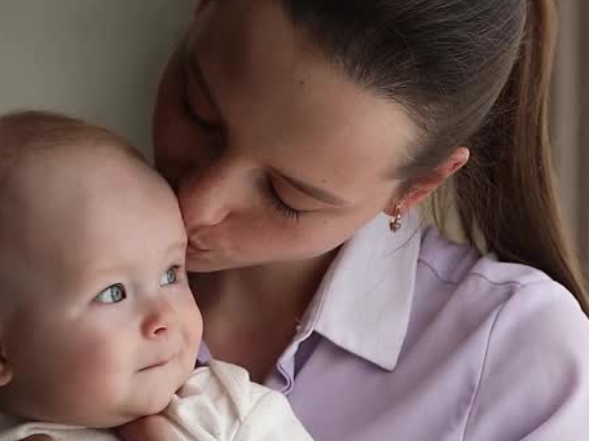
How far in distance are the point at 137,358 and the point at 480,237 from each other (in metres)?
0.48

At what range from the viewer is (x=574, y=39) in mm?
2938

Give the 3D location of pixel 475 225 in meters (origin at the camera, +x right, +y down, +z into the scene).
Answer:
(0.18, 0.01, 1.57)

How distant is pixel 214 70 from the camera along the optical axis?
1240 millimetres

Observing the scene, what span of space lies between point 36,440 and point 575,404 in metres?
0.45

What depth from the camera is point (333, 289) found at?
4.66 feet

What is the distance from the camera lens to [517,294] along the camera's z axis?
1387 mm

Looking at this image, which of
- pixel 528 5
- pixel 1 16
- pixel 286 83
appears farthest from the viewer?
pixel 1 16

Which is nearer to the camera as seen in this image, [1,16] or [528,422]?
[528,422]

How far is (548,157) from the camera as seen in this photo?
1490 millimetres

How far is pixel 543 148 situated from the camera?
1.49 metres

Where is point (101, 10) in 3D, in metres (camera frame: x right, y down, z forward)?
(-0.39, -0.43, 3.21)

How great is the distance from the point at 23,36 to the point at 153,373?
6.87 ft

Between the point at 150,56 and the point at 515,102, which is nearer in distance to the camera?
the point at 515,102

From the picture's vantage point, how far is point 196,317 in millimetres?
1246

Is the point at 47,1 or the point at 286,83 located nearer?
the point at 286,83

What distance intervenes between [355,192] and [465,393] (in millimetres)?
220

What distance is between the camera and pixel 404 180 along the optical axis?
1.32 m

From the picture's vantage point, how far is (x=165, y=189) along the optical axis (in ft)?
4.07

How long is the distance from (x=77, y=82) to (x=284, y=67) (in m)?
2.05

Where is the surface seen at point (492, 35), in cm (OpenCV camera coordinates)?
(16, -15, 131)

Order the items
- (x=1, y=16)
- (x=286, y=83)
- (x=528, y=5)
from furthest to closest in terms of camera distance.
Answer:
(x=1, y=16), (x=528, y=5), (x=286, y=83)

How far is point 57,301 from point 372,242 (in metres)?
0.39
